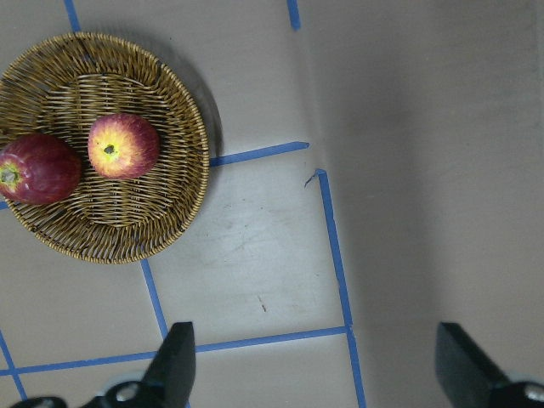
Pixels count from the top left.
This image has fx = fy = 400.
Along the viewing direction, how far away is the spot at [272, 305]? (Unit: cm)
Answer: 49.9 centimeters
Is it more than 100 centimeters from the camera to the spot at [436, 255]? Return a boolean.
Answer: false
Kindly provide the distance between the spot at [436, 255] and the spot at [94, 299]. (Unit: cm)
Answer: 43.2 centimeters
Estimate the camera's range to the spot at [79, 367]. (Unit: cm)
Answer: 54.7 centimeters
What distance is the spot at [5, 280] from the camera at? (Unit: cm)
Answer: 51.5 centimeters
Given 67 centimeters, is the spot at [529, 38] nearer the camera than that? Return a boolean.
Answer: true
